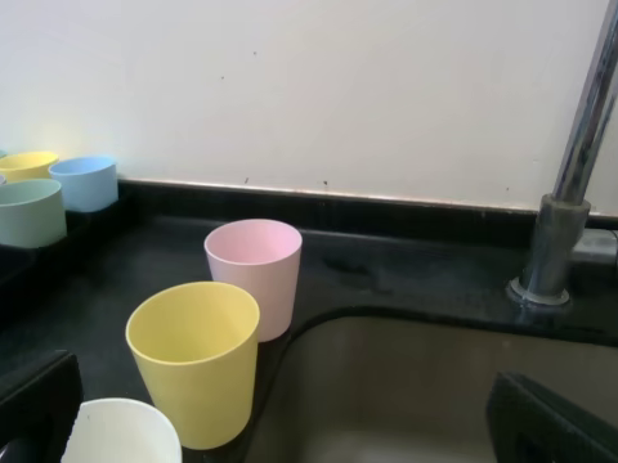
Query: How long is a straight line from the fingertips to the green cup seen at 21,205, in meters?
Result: around 0.402 meters
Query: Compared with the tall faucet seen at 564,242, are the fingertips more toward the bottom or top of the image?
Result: bottom
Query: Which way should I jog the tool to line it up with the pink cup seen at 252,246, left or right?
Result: left
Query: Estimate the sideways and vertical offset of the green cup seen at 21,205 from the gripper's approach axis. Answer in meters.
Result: left 0.259 meters, then down 0.089 meters
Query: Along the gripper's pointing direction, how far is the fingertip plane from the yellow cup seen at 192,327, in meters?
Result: around 0.150 meters
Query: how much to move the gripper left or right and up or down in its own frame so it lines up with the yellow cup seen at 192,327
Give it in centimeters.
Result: left 6.5 centimeters, then down 11.3 centimeters
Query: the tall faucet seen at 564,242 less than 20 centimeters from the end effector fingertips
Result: no
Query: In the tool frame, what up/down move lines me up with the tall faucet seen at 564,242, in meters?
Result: down 0.098 meters
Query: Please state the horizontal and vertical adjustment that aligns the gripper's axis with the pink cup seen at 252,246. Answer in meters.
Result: left 0.031 meters, then down 0.102 meters
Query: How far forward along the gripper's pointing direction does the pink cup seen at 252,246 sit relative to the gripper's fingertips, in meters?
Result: around 0.243 meters
